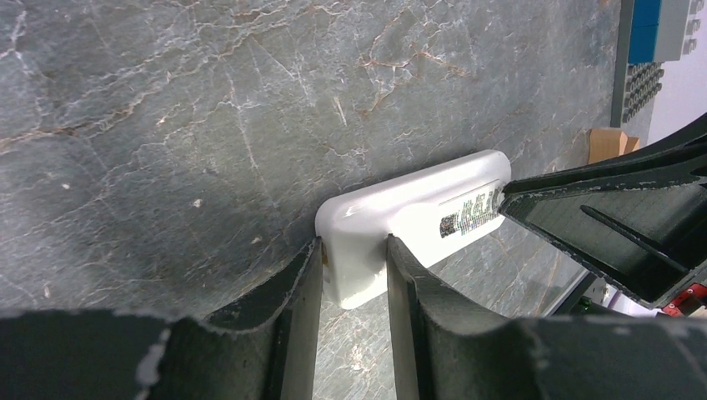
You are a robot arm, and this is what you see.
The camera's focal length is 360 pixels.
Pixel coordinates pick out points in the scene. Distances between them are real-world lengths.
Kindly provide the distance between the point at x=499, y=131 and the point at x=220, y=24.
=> Best guess: 18.1 cm.
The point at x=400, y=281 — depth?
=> That's 10.0 cm.
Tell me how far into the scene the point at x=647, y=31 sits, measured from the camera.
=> Somewhere near 31.9 cm.
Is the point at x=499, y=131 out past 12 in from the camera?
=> nope
